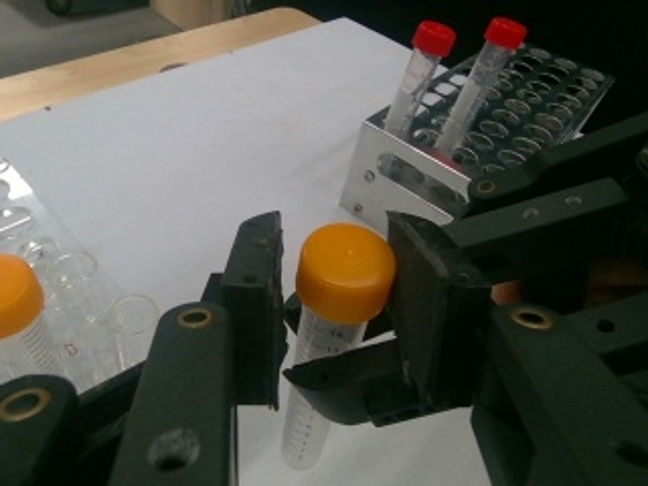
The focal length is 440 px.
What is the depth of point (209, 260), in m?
0.279
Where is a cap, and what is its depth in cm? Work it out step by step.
Location: (434, 37)
Opposite edges: (418, 30), (451, 46)
Size in the image = √((451 − 418)² + (46 − 30)²) = 37 px
Actual size ≈ 2.0 cm
Depth = focal length × actual size ÷ size in the image = 440 × 2.0 ÷ 37 = 23.8 cm
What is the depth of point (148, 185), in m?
0.318
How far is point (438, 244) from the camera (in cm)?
8.4
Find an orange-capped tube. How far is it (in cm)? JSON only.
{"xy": [347, 264], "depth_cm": 9.3}
